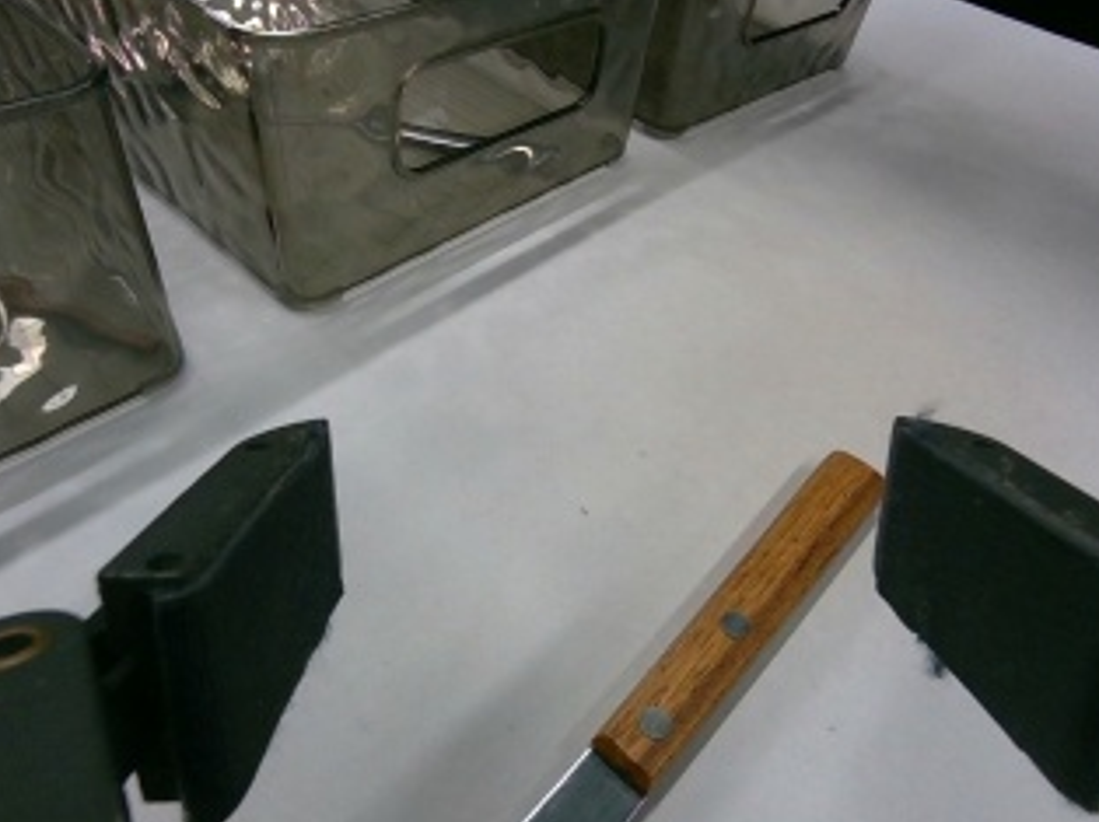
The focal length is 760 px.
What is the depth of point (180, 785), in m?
0.07
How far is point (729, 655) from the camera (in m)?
0.15
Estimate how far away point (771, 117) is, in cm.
32.9
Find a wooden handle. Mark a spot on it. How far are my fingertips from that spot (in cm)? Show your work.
Where the fingertips would meet: pixel (618, 452), depth ≈ 11.2 cm
Wooden handle: pixel (656, 722), depth ≈ 13.6 cm
Forward = object depth − fingertip depth = 13.6 − 11.2 = 2.4 cm
Right of the fingertips ≈ 0.9 cm
Down from the fingertips ≈ 5.0 cm
Total distance = √(forward² + right² + down²) = √(2.4² + 0.9² + 5.0²) = 5.6 cm
